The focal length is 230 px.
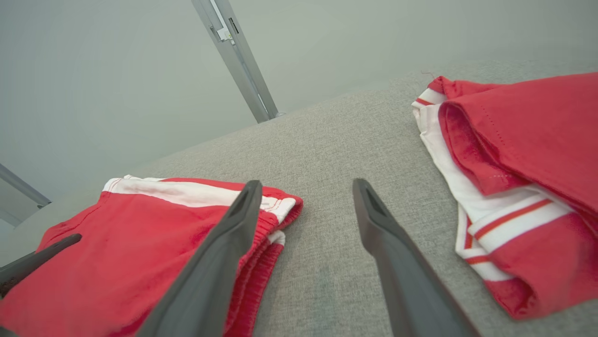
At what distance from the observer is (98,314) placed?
164mm

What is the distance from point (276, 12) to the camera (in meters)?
0.515

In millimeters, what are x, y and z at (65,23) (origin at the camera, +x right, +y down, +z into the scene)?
(-540, -335, 499)

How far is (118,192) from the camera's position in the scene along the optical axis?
294mm

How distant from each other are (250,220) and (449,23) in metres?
0.681

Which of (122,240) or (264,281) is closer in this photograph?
(264,281)

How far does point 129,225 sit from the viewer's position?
0.761 feet

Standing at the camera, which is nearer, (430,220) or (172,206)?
(430,220)

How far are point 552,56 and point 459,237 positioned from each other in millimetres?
275

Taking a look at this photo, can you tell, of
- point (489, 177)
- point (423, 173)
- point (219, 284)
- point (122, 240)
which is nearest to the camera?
point (219, 284)

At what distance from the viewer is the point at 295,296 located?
5.46 inches

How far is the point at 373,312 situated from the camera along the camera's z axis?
0.393ft

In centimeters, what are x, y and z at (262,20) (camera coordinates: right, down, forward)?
(-8.2, -33.9, 52.6)

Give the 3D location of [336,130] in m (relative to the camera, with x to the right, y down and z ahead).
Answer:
(0.042, -0.041, 0.258)

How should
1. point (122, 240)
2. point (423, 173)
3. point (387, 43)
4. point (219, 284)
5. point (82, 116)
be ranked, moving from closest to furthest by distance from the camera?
point (219, 284) → point (423, 173) → point (122, 240) → point (387, 43) → point (82, 116)

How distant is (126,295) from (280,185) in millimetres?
146

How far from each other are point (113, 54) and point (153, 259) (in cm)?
61.3

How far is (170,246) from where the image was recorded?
0.613 feet

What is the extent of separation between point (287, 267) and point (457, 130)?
15.4 centimetres

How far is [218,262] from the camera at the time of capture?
6.9 cm

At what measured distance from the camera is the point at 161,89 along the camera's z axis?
61.6cm

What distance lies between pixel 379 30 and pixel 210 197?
55.4cm

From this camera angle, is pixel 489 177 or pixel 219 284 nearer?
pixel 219 284
